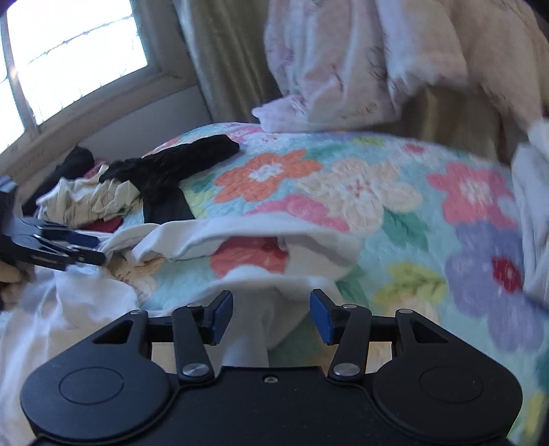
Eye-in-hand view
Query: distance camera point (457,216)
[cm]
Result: 24.7 centimeters.
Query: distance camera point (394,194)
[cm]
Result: 30.4 centimeters.
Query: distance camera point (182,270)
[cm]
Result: 29.0 centimeters.
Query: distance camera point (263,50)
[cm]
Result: 105.2 centimeters.
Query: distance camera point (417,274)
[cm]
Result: 21.2 centimeters.
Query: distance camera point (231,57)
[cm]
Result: 94.6 centimeters.
